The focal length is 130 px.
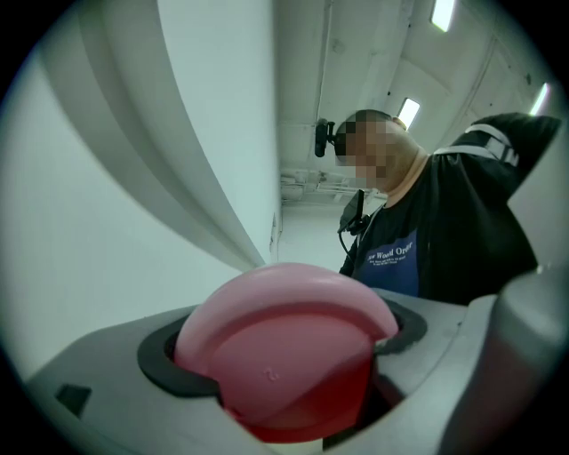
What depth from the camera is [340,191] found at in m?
2.698

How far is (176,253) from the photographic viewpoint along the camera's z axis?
1.348 ft

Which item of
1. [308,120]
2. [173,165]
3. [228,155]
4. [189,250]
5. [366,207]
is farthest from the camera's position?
[366,207]

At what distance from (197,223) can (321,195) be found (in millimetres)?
2702

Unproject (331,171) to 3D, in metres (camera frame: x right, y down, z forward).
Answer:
(0.795, -0.984, 2.215)

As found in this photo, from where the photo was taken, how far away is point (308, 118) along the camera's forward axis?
1.457 metres

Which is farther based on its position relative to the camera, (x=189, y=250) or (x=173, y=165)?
(x=189, y=250)

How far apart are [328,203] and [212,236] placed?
2815 mm

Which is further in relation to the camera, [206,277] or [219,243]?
[219,243]

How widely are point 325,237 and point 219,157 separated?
2.574 m

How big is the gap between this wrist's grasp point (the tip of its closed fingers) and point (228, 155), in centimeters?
49.3

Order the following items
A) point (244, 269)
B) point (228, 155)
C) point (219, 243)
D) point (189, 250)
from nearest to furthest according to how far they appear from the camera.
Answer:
1. point (228, 155)
2. point (189, 250)
3. point (219, 243)
4. point (244, 269)

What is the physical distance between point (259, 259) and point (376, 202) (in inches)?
98.76

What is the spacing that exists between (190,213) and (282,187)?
2.277m

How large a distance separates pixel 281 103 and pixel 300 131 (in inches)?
17.58

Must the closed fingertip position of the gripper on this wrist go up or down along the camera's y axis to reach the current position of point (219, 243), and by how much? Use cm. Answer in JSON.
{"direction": "down", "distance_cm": 4.5}

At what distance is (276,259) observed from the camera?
2.387 meters

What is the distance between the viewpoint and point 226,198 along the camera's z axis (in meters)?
0.470

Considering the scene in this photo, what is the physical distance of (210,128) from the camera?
0.964ft

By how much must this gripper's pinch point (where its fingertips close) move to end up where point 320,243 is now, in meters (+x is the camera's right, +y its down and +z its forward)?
(0.677, 0.296, 2.516)

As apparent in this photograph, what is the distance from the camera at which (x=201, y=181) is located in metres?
0.396

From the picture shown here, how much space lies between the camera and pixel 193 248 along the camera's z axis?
514 mm

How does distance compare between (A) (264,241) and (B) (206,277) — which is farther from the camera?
(A) (264,241)

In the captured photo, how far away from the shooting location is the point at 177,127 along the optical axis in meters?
0.224

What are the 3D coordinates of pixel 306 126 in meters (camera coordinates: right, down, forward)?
(0.266, -1.327, 1.533)

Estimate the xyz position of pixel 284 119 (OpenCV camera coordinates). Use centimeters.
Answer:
(-1.7, -140.6, 149.1)

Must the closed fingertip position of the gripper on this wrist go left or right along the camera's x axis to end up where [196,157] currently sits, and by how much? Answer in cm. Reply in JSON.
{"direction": "left", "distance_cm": 25.8}
